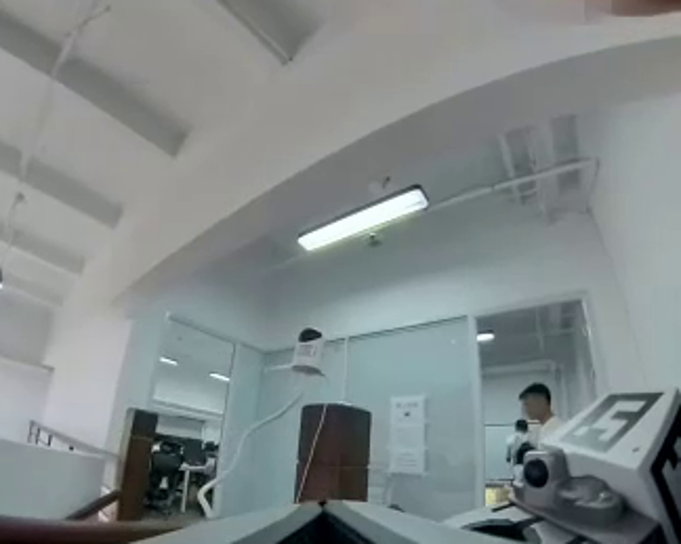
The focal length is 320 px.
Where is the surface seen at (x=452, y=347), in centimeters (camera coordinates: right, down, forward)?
(95.1, 60.9, 252.9)

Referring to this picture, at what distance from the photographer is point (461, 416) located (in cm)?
219.7

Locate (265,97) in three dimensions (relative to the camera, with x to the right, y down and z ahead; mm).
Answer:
(-478, -1173, 2045)

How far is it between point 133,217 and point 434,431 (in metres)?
3.458

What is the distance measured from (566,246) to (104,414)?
413.7cm

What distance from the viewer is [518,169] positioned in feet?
8.493

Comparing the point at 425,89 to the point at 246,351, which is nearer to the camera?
the point at 425,89

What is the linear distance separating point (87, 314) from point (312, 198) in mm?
3235

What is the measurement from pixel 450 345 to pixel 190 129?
117.70 inches

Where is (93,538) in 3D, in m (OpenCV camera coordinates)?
(-0.322, 0.320, 0.246)

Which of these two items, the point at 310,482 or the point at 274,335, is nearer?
the point at 310,482

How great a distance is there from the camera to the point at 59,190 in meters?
2.918

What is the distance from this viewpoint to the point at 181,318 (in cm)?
294.6

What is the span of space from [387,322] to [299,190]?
6.270ft

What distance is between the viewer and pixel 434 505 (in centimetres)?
193.5

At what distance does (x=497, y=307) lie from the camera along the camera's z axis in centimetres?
247.6

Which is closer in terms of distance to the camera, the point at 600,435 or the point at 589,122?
the point at 600,435

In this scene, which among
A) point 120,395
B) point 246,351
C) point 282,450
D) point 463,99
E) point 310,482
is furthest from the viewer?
point 246,351

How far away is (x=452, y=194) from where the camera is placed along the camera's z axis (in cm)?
295.8

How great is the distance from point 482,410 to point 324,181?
1998mm

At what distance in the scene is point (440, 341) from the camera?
261.7 centimetres

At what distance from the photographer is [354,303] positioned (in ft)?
10.794

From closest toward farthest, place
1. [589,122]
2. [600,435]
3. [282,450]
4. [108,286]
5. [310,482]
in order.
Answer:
[600,435] < [310,482] < [589,122] < [108,286] < [282,450]
